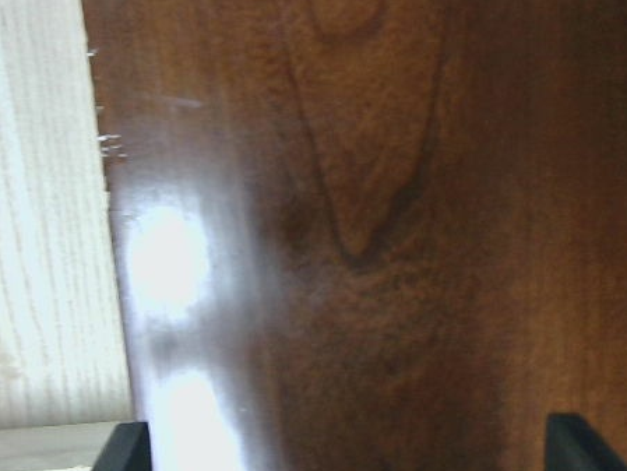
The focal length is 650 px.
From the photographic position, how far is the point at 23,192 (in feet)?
1.15

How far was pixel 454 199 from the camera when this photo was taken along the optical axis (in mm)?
263

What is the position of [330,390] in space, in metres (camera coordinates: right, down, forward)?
(0.007, 0.064, 0.274)

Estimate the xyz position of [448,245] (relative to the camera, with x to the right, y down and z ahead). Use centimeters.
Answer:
(5.5, 0.4, 26.6)

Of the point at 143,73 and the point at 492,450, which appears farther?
the point at 492,450

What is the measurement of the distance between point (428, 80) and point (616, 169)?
0.08 metres

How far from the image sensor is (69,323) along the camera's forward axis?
36.1 cm

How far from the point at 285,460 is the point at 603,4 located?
0.23 metres

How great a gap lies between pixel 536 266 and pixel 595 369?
5.0 cm

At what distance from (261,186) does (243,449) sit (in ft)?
0.36

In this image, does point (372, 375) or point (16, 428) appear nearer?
point (372, 375)

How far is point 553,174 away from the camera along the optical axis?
262 millimetres

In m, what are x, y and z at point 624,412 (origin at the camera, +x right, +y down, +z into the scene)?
(0.129, 0.074, 0.278)

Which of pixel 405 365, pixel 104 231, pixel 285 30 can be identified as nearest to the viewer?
pixel 285 30

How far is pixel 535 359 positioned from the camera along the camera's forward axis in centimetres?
27.4

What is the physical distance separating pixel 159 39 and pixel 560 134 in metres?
0.16

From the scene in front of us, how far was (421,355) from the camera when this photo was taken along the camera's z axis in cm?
27.3

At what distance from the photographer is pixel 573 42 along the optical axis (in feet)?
0.83

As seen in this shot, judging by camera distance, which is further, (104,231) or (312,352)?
(104,231)

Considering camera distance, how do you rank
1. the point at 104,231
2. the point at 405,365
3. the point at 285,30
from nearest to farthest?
the point at 285,30 → the point at 405,365 → the point at 104,231

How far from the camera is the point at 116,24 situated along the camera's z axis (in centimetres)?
25.0

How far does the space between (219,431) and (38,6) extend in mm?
238

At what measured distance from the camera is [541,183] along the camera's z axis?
26.3 cm
